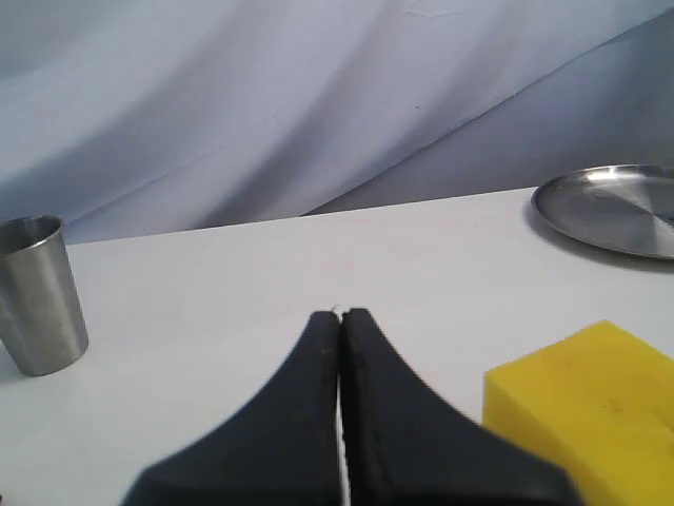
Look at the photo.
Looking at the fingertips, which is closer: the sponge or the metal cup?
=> the sponge
